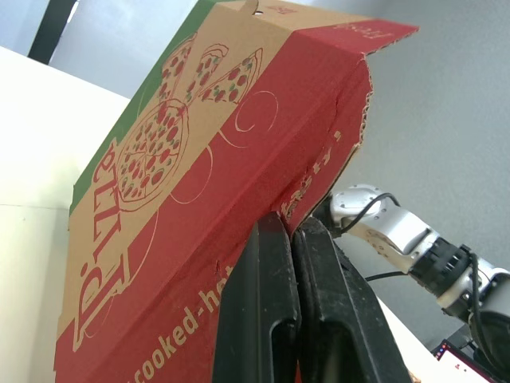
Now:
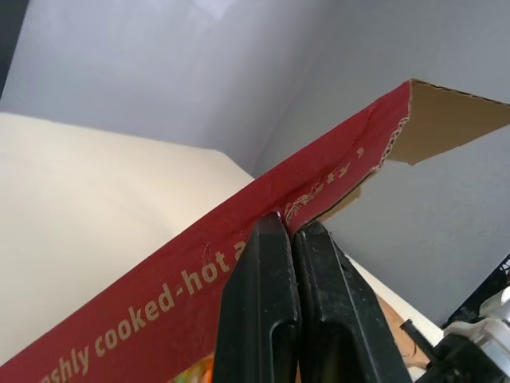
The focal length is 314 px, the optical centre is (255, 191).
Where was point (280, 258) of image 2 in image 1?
on the gripper
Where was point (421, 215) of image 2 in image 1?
hidden
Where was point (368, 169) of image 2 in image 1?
on the gripper
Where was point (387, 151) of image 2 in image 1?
on the gripper
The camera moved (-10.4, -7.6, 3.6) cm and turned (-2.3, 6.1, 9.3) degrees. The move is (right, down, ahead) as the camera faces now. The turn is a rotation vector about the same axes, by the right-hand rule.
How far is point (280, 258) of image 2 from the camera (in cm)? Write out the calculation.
Same point in image 1: it moves with the camera, so can't triangulate
Estimated depth ≈ 6.7 cm
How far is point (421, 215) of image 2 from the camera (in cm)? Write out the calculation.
Same point in image 1: hidden, so can't triangulate
Estimated depth ≈ 83.1 cm
